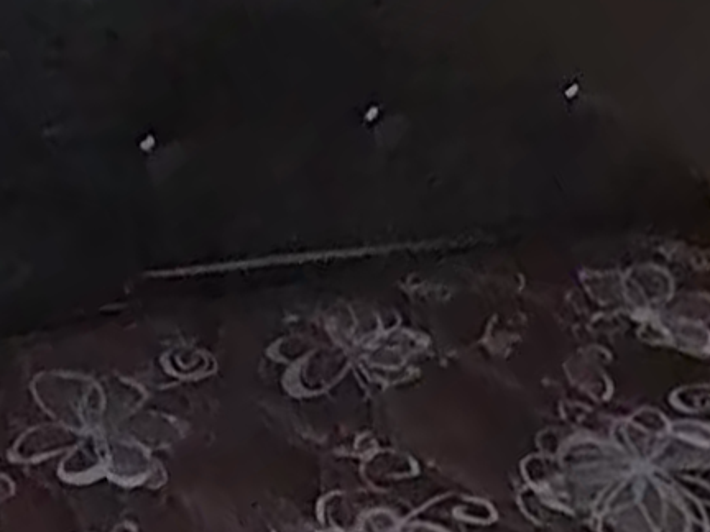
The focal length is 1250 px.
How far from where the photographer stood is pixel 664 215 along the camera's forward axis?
179.4cm

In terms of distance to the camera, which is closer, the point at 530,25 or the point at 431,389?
the point at 431,389

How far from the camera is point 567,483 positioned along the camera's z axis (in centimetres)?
135.3

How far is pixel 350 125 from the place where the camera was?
1.586 m

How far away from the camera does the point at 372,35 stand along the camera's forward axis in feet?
5.034

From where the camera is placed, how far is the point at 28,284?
1513 mm

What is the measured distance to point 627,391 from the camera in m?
1.481

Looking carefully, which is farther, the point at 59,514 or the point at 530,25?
the point at 530,25

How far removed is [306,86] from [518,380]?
43.4cm

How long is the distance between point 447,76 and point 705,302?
42.8cm

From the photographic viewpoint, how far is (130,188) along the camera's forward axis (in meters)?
1.500

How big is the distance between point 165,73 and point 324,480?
0.497 metres

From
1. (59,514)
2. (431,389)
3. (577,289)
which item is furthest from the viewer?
(577,289)

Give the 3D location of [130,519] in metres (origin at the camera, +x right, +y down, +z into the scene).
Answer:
(-0.226, 0.257, 1.236)

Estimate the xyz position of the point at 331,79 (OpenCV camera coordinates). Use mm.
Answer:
(-31, -228, 1544)

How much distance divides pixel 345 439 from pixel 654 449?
336 mm

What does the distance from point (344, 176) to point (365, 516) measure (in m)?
0.496

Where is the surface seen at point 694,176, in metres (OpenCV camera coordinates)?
(0.456, -0.121, 1.775)

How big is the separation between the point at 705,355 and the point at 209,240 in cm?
61.5

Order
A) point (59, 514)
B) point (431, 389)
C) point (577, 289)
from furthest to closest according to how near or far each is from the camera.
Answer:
1. point (577, 289)
2. point (431, 389)
3. point (59, 514)

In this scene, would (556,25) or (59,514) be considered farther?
(556,25)

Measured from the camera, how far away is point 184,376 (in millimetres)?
1414

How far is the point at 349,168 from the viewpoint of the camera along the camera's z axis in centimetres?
161.0
